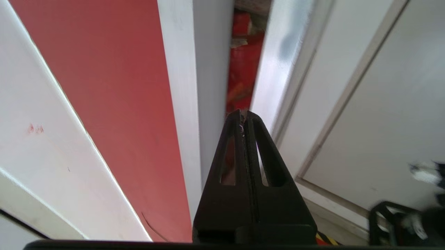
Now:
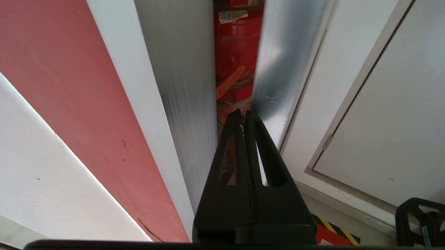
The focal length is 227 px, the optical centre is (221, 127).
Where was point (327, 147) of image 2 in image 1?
[315, 157]
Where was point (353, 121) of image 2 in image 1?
[339, 133]
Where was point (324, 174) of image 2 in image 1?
[313, 183]
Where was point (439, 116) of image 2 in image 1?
[414, 131]
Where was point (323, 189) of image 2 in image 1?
[312, 197]
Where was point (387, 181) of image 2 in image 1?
[370, 191]
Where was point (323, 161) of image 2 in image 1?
[311, 171]
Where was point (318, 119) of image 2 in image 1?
[308, 131]
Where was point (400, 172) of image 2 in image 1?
[381, 182]
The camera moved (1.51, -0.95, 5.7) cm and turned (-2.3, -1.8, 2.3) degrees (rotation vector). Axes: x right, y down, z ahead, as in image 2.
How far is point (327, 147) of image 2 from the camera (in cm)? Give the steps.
In image 1: (315, 157)
Lens distortion: small
With the camera's turn undone = (315, 157) rotated by (2.3, 1.8, -2.3) degrees = (324, 144)
Disparity in x = 324 - 327 = -3 px, too small to triangulate
Depth by eye ~ 93.8 cm
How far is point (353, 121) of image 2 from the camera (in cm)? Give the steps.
In image 1: (339, 133)
Lens distortion: small
With the camera's turn undone = (339, 133) rotated by (2.3, 1.8, -2.3) degrees = (348, 119)
Disparity in x = 348 - 353 = -5 px, too small to triangulate
Depth by eye ~ 80.9 cm
